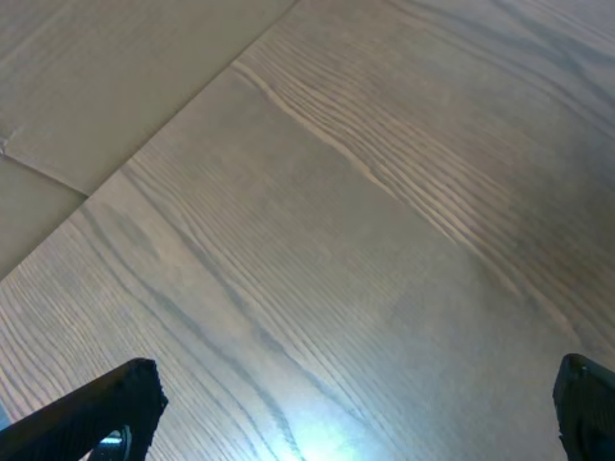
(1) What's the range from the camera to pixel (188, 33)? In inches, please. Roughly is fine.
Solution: Pixel (188, 33) sits 20 in from the camera.
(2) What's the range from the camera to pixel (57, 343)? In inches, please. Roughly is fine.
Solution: Pixel (57, 343) sits 19 in from the camera.
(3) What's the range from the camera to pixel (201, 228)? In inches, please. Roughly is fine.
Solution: Pixel (201, 228) sits 19 in from the camera.
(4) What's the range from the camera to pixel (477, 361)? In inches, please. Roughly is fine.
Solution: Pixel (477, 361) sits 14 in from the camera.
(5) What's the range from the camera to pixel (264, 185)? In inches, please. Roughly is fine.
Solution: Pixel (264, 185) sits 19 in from the camera.
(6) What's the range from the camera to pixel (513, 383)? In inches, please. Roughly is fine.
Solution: Pixel (513, 383) sits 14 in from the camera.
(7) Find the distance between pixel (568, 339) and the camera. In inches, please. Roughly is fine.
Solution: Pixel (568, 339) lies at roughly 14 in from the camera.
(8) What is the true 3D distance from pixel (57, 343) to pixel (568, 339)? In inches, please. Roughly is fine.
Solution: Going straight from pixel (57, 343) to pixel (568, 339) covers 21 in.
